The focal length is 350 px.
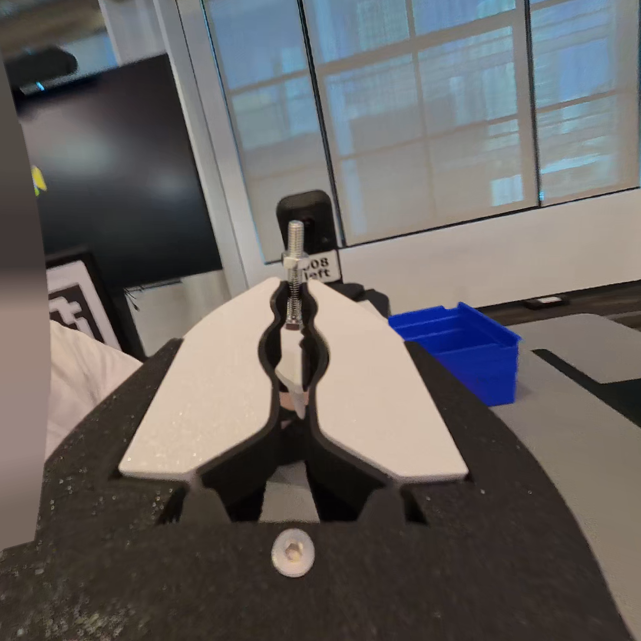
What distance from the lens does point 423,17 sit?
2516 millimetres

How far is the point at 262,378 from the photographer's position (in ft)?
0.268

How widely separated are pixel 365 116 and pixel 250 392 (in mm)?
3099

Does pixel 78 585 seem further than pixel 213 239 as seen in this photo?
No

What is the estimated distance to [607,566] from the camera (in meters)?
0.305

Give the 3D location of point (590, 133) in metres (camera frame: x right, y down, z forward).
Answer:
(1.984, -1.407, 2.741)

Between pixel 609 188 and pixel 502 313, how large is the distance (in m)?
1.228

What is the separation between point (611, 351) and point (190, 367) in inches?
28.78

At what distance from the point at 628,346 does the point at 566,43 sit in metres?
3.058

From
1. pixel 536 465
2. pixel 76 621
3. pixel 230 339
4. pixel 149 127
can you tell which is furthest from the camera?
pixel 149 127

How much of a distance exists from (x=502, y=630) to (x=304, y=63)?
10.638ft

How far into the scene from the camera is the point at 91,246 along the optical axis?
162.4 cm

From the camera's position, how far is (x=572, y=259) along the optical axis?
9.578ft

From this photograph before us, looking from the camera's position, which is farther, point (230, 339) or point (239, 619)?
point (230, 339)

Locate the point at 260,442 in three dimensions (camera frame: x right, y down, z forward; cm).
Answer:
(-1.2, 2.4, 6.8)

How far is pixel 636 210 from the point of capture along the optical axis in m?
2.807

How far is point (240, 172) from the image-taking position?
276.6 cm

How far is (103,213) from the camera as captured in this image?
1.582m

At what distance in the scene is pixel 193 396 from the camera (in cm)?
7.6

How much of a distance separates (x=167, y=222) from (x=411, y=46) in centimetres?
229.3

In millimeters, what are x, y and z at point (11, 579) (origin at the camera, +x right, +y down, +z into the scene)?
(-44, 36, 47)

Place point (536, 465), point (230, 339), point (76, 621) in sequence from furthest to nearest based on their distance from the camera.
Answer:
point (230, 339) → point (536, 465) → point (76, 621)
